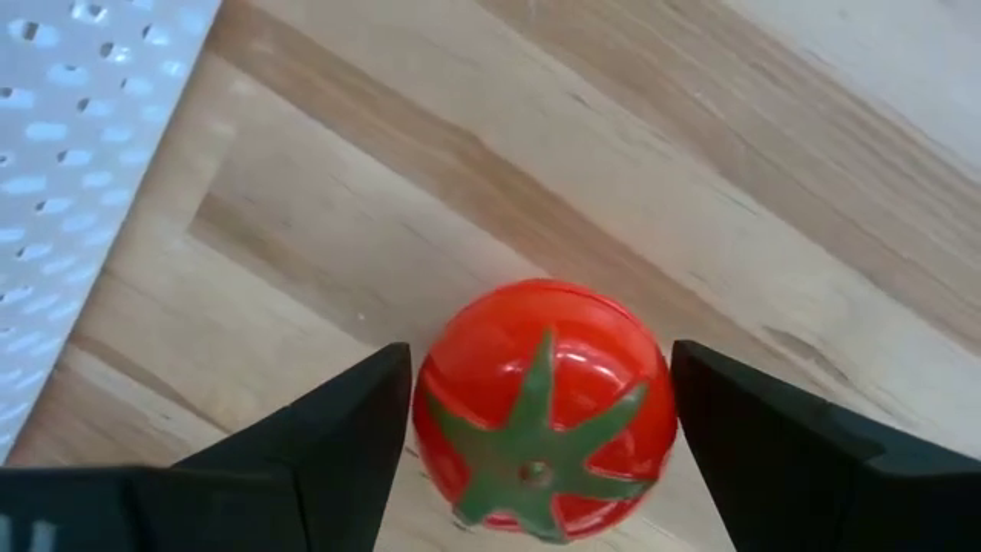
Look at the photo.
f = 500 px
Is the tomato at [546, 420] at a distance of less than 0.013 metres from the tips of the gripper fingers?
No.
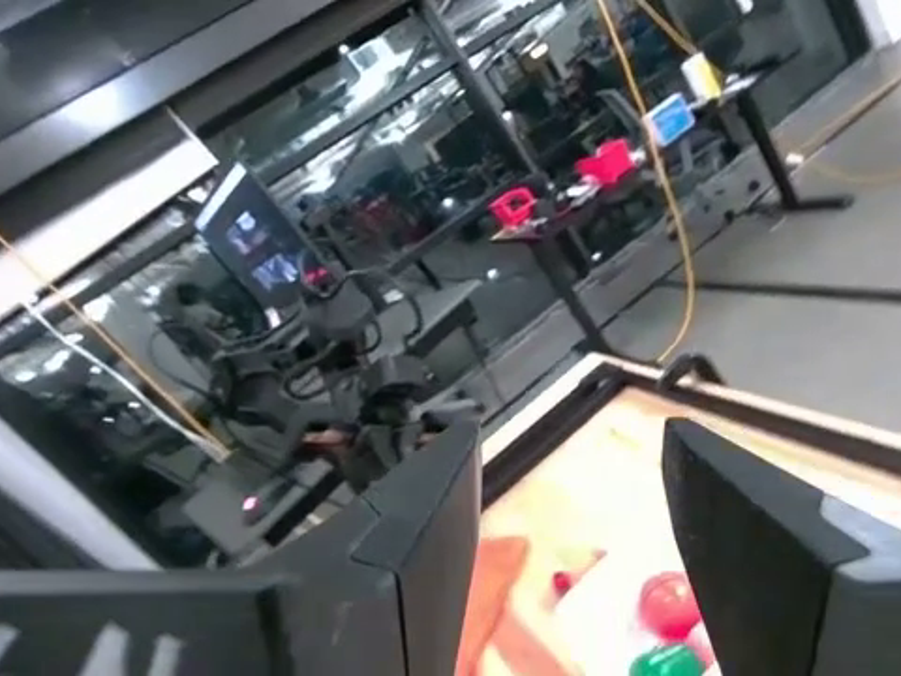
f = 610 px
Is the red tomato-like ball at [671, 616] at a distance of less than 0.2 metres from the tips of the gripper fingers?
No.
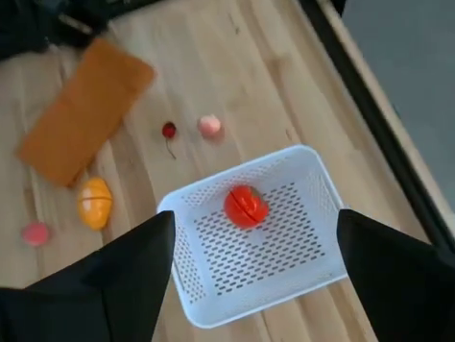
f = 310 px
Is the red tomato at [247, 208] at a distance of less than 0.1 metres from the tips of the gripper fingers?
No.
